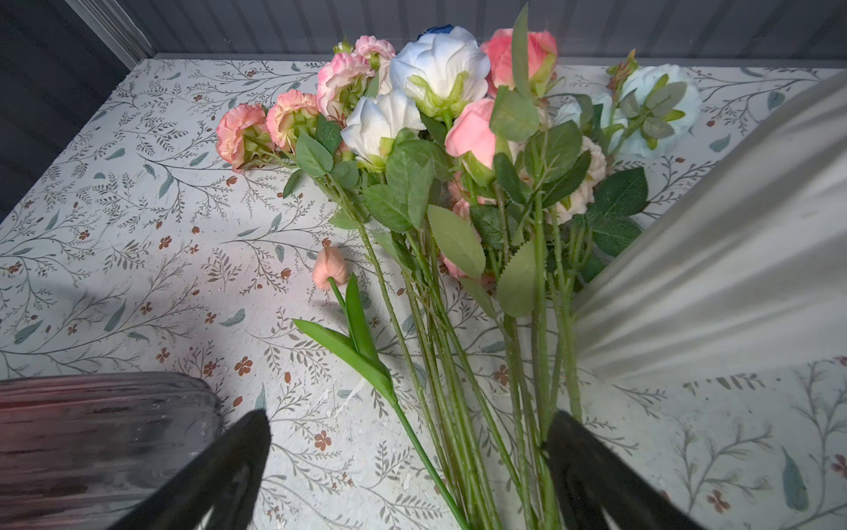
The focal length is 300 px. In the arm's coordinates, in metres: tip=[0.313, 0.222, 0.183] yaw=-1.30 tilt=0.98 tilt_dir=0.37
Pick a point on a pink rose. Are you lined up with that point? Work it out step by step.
Pink rose: pixel (292, 115)
Going straight down, the gripper lands at: (434, 430)
Offset right in the image ≈ -0.145 m
Offset up in the image ≈ 0.302 m
Image right, in the arm's axes = (cos(yaw), sin(yaw)) = (cos(-1.30), sin(-1.30)) = (0.267, -0.964)
Image up, in the arm's axes = (-sin(yaw), cos(yaw)) = (0.964, 0.267)
Move = offset right · image right + offset up · image up = -0.145 · (0.267, -0.964) + 0.302 · (0.964, 0.267) = (0.252, 0.220) m
Goal = tip + move = (0.313, 0.222) + (0.252, 0.220) = (0.565, 0.442) m
Distance to move = √(0.252² + 0.220²) = 0.335 m
Lined up (within 0.02 m)? 0.335 ≥ 0.02, so no
